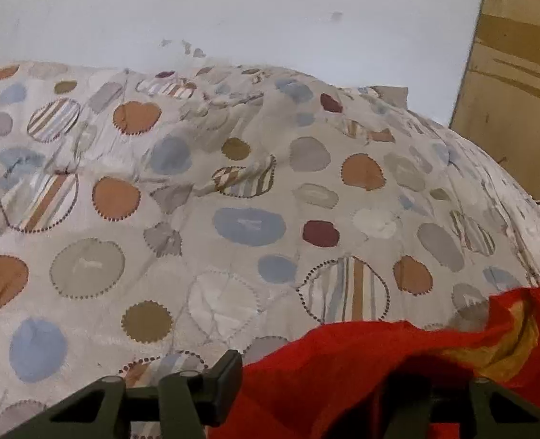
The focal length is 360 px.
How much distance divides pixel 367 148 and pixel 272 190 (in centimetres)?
17.2

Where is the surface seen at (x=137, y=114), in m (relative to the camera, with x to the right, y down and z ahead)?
(-0.164, -0.134, 0.407)

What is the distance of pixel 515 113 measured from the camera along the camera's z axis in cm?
102.9

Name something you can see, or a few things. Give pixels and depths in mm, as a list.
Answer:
- spotted quilted bed [194, 209]: 360 mm

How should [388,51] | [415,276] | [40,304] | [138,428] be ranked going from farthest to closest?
1. [388,51]
2. [415,276]
3. [40,304]
4. [138,428]

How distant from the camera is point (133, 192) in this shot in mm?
348

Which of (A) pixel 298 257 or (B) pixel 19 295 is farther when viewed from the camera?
(A) pixel 298 257

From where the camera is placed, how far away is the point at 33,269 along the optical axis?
0.837ft

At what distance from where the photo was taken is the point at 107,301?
0.25 meters

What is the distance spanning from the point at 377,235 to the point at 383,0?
48.53 inches

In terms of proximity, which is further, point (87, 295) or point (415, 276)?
point (415, 276)

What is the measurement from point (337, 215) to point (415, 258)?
9.7cm

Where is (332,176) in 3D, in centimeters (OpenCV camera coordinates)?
(7.7, -5.4, 43.9)

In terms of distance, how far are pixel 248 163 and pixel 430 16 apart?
1277mm

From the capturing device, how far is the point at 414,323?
0.896 feet

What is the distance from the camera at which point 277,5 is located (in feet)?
3.74

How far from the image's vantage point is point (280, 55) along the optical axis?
4.081 ft

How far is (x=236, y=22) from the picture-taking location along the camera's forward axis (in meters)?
1.16
